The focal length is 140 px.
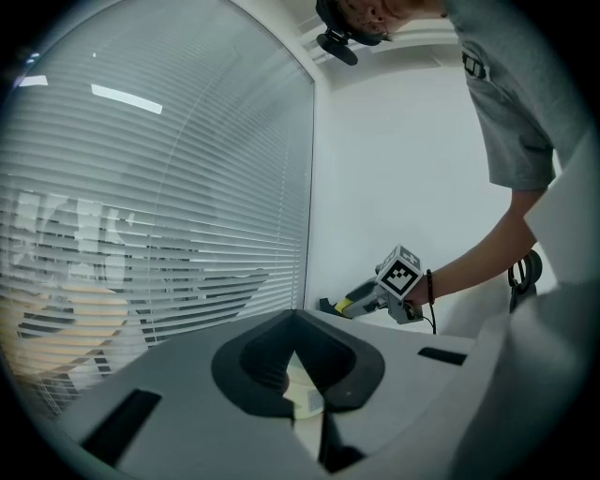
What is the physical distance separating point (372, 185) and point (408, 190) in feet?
0.56

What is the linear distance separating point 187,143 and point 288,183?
0.39m

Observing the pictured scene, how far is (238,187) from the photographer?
0.38m

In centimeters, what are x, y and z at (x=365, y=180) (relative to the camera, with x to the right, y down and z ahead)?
(32.2, -28.9, 63.1)

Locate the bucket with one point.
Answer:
(302, 388)

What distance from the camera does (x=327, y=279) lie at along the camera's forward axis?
0.68m

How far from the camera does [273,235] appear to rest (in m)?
0.50

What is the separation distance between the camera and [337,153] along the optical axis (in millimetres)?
698

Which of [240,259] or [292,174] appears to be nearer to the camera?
[240,259]

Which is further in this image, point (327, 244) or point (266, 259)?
point (327, 244)

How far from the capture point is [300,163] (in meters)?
0.64

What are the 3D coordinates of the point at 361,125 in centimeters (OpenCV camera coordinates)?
(35.3, -65.4, 64.4)

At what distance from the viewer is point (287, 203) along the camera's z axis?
1.846 ft

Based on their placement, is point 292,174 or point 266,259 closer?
point 266,259

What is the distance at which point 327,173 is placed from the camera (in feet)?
2.35

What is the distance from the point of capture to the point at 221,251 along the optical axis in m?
0.35

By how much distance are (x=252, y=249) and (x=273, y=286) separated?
162mm

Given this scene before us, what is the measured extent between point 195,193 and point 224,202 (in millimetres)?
80
